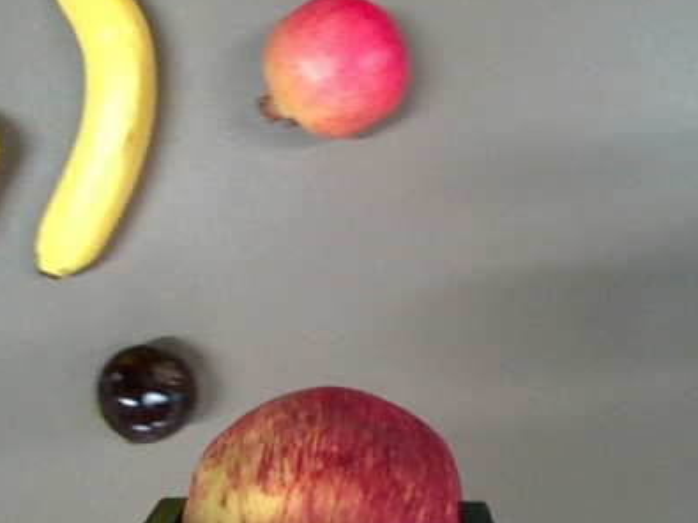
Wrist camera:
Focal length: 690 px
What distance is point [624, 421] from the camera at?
17.6 inches.
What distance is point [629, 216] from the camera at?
16.9 inches.
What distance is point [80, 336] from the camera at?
17.8 inches.
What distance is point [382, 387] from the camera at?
17.7 inches.
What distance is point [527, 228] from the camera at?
17.0 inches.
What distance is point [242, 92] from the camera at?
16.9 inches.
